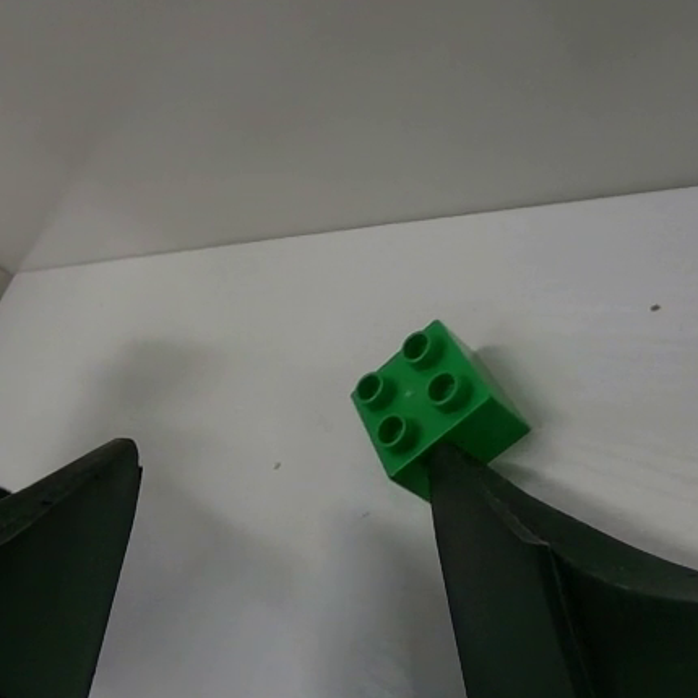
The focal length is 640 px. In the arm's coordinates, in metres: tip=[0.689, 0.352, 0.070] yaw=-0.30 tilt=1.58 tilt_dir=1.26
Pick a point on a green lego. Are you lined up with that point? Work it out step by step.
Green lego: at (427, 398)
Where the gripper would land if lowered straight down: (382, 516)
Gap right in the picture ≈ 0.031 m
Gap up in the picture ≈ 0.011 m
Picture right, in the arm's axes = (cos(yaw), sin(yaw)) = (cos(-0.30), sin(-0.30)) = (0.955, -0.296)
Picture up, in the arm's axes = (-sin(yaw), cos(yaw)) = (0.296, 0.955)
Move = gap right · picture right + gap up · picture up = 0.031 · (0.955, -0.296) + 0.011 · (0.296, 0.955) = (0.033, 0.001) m
Target = tip + move = (0.689, 0.352) + (0.033, 0.001) = (0.722, 0.353) m
Length of the move = √(0.033² + 0.001²) = 0.033 m
Lined up (within 0.02 m)? 0.033 ≥ 0.02, so no
